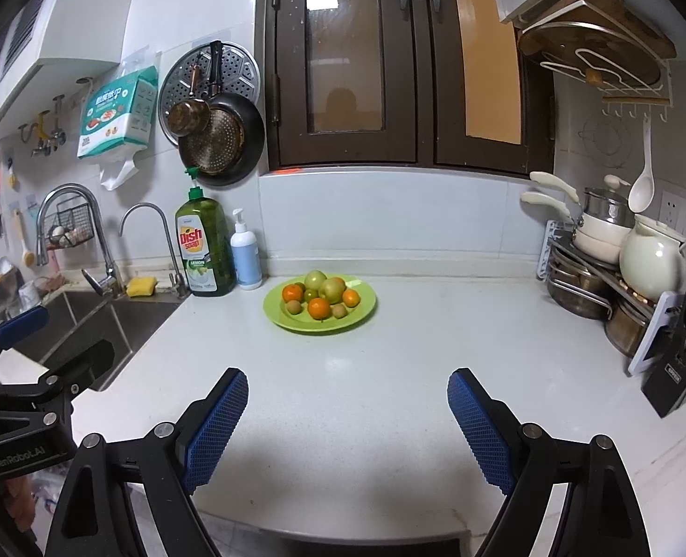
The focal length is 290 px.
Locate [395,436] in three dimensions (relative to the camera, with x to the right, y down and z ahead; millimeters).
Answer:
(62, 185, 298)

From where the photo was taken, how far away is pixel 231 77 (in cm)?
50.8

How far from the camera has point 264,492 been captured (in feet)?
0.755

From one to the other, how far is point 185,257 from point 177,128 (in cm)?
29.1

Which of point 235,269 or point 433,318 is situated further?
point 235,269

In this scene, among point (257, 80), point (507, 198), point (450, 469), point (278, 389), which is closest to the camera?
point (450, 469)

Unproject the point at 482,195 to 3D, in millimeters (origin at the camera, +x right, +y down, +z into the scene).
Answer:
(325, -196, 598)

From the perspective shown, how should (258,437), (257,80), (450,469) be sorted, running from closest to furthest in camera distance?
1. (450,469)
2. (258,437)
3. (257,80)

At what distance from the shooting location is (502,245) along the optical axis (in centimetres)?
64.5

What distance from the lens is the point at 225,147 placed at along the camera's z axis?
1.800 feet

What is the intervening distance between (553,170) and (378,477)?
0.828m

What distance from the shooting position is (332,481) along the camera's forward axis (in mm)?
246

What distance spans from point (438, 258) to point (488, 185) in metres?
0.218

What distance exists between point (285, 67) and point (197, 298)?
1.985 ft

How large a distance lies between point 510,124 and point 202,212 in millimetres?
775

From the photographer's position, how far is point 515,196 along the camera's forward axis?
23.09 inches

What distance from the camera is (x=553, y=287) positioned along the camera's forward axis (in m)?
0.547

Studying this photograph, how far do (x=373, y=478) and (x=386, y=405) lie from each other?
0.108 m

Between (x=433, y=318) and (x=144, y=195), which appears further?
(x=144, y=195)

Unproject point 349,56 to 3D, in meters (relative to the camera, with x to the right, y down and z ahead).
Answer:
(0.012, -0.550, 0.556)

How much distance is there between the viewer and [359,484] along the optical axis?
0.796ft

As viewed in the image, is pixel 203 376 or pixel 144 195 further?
pixel 144 195

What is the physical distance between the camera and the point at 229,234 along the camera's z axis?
2.238 ft
